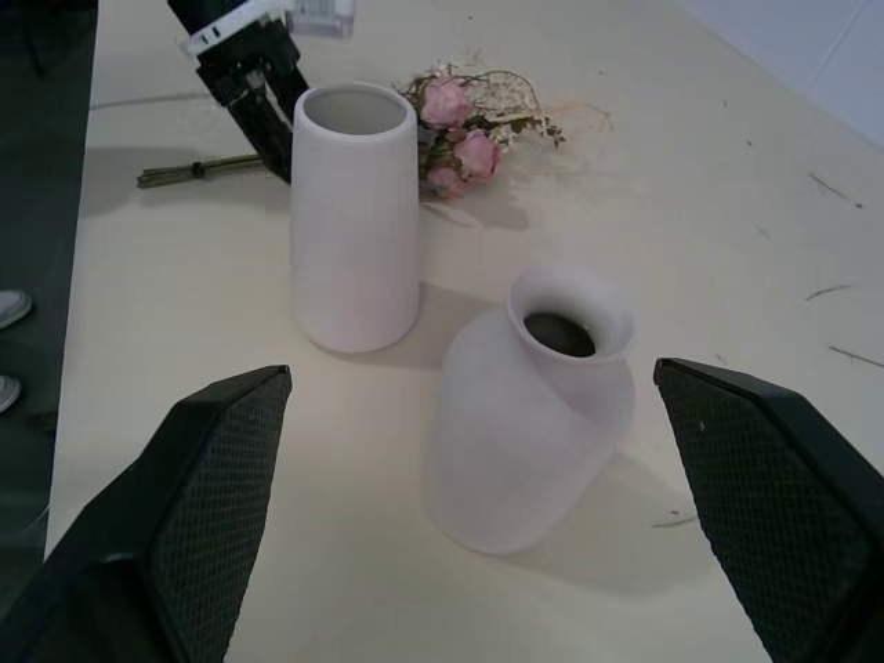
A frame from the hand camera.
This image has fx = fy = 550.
Question: What's the camera's distance to the round vase @ <535, 417>?
Answer: 18.4 cm.

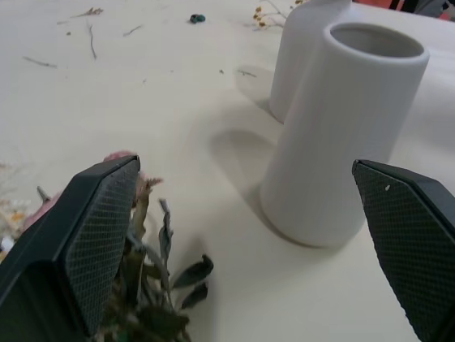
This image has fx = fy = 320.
Question: What's the camera's distance to the round vase @ <356, 93>?
Answer: 16.6 cm.

